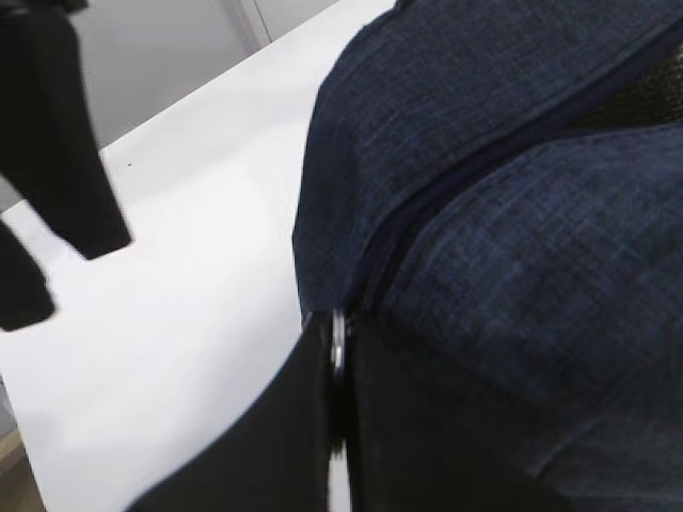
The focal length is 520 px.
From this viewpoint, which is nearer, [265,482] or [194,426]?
[265,482]

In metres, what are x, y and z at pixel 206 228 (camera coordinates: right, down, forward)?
(-0.129, -0.007, 0.494)

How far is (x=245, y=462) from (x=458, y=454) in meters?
0.027

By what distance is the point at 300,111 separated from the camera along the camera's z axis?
59.8 centimetres

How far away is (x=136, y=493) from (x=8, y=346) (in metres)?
0.232

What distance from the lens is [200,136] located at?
25.04 inches

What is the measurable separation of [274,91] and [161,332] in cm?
36.0

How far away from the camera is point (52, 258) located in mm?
545

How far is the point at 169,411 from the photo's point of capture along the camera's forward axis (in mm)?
358

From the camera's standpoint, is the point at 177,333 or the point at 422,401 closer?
the point at 422,401

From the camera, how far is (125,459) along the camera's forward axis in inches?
13.49

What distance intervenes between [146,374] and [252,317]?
0.285 feet

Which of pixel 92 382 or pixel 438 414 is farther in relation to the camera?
pixel 92 382

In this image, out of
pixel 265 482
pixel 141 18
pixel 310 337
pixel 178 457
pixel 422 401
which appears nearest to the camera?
pixel 265 482

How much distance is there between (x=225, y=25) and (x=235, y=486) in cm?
111.5

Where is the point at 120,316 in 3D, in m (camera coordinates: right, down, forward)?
(-0.189, 0.067, 0.445)

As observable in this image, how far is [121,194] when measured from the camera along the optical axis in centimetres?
59.7

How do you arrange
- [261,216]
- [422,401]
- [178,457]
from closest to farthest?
[422,401] < [178,457] < [261,216]

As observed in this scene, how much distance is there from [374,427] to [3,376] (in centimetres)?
47.5

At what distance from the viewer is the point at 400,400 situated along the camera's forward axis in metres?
0.082

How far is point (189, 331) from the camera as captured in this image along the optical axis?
0.405m

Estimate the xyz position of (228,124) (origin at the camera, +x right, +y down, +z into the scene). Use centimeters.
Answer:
(-13.9, -13.6, 63.5)

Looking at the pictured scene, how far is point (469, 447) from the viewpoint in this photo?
6.9 cm
